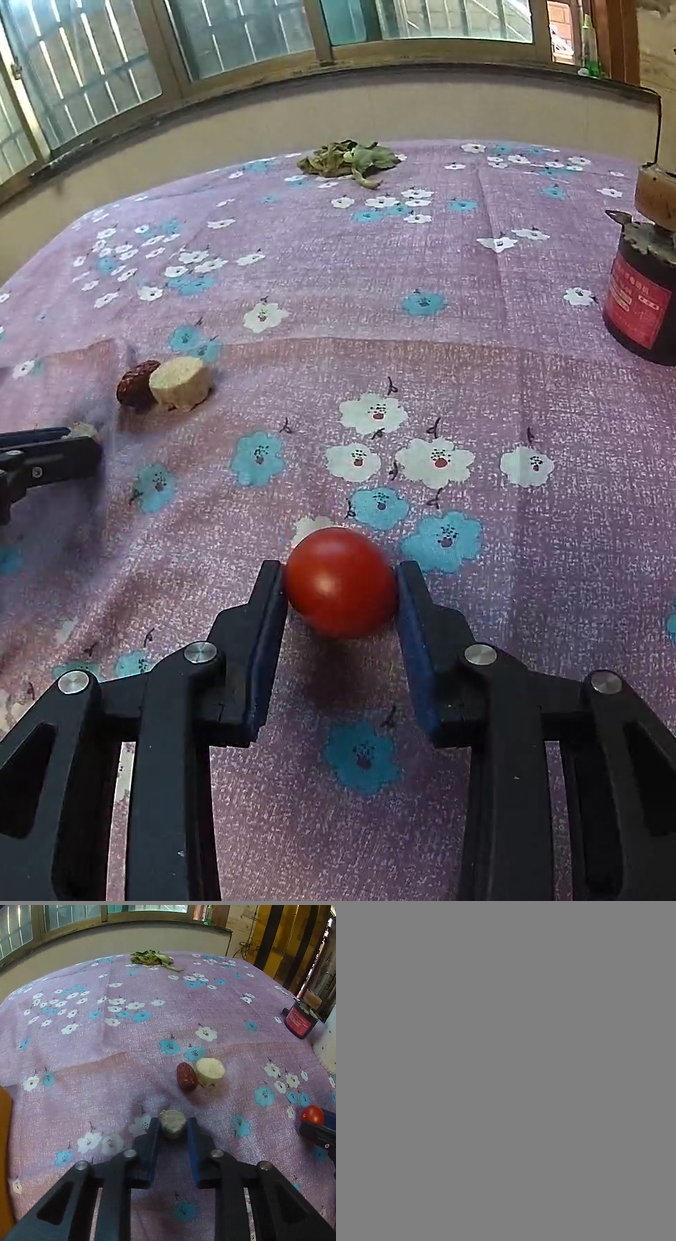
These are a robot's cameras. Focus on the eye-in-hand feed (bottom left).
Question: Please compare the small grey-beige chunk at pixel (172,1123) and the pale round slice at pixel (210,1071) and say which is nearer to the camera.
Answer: The small grey-beige chunk is closer to the camera.

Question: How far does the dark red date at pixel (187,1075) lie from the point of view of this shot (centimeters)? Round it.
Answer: 13 centimeters, roughly.

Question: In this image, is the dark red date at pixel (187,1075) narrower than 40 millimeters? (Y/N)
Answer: Y

